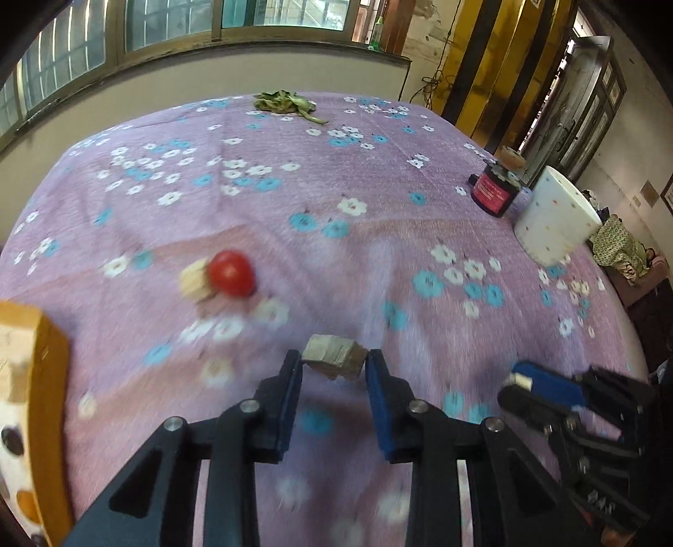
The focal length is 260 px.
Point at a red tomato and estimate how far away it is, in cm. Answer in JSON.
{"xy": [230, 270], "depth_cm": 14.6}
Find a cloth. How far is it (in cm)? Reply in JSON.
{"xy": [358, 224], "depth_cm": 21.7}
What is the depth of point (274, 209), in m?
0.214
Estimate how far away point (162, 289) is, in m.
0.157
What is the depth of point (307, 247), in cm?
19.5
